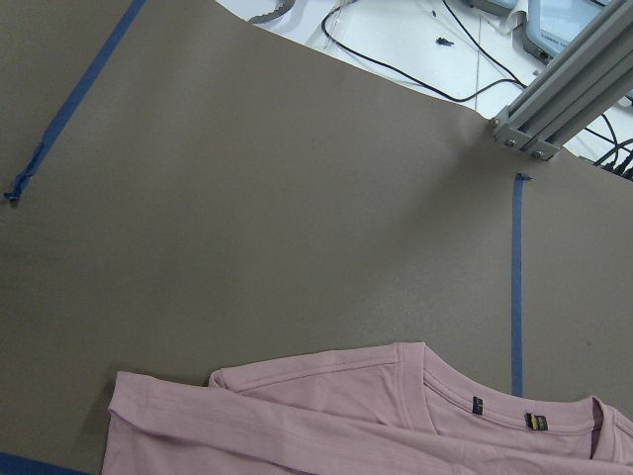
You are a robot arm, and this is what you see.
the spot at [98, 38] camera distance: 390 mm.
depth of the spot at [404, 354]: 344 mm.
the spot at [317, 104] camera distance: 430 mm.
nearer item, the spot at [300, 353] vs the spot at [284, 30]: The spot at [300, 353].
farther target (the spot at [78, 317], the spot at [205, 129]): The spot at [205, 129].
the spot at [300, 353]–the spot at [317, 104] distance: 232 mm.
